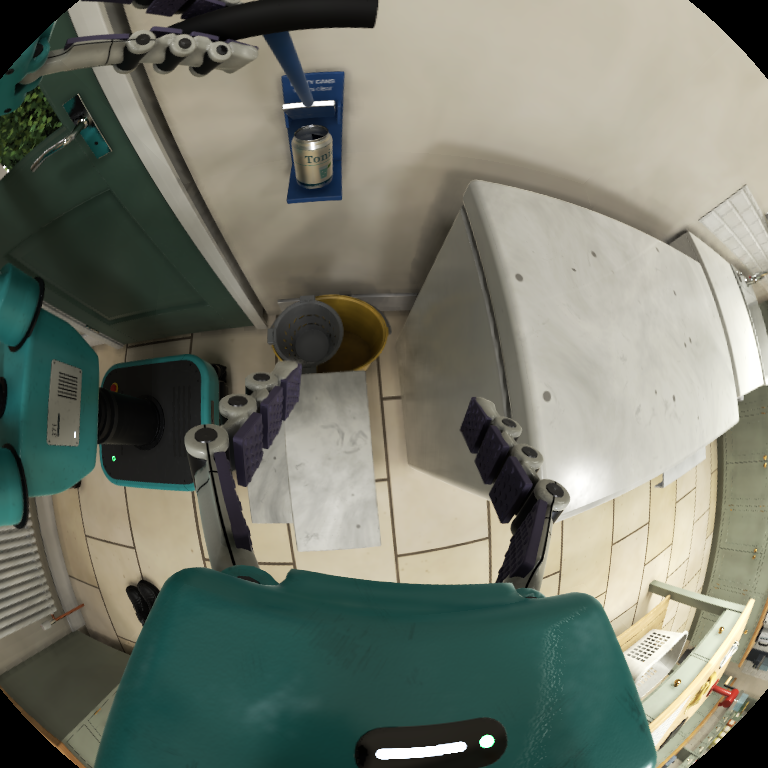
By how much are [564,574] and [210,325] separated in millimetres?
2045

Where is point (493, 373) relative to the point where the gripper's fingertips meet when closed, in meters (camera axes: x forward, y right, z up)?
(0.252, 0.155, 0.027)

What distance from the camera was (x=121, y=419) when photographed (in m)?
0.598

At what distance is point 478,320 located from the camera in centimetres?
43.4

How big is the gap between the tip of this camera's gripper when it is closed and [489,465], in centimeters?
5.9

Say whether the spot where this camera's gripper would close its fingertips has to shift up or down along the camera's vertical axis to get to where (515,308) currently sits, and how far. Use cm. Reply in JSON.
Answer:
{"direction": "up", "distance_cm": 10.7}

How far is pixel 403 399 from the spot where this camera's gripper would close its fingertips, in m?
0.933

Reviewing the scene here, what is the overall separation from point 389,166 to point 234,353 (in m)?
0.942

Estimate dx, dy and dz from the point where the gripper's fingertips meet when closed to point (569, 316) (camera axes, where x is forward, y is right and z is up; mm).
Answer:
(197, 256, 106)

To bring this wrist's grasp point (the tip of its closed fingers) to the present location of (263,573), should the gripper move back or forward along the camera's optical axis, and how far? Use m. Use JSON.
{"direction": "back", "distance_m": 0.102}

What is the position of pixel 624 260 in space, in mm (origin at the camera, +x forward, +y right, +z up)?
(398, 460, 236)

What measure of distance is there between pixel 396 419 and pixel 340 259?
0.629 metres

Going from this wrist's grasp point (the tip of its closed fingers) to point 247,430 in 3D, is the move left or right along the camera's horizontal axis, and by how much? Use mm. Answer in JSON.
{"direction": "left", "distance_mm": 46}

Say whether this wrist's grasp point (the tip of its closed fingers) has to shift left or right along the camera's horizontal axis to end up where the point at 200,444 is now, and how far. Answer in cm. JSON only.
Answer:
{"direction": "left", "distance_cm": 5.6}

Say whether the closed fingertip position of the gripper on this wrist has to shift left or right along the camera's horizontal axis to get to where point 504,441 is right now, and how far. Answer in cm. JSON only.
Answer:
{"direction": "right", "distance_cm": 5.1}

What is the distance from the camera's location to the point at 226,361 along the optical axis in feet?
3.634

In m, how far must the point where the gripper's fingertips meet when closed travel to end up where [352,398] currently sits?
0.499

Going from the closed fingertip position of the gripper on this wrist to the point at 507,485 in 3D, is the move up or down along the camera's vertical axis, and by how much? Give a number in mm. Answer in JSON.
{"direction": "down", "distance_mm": 28}

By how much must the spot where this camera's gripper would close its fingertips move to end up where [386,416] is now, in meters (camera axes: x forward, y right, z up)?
(0.996, 0.009, -0.114)

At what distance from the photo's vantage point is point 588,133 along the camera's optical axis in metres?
0.348
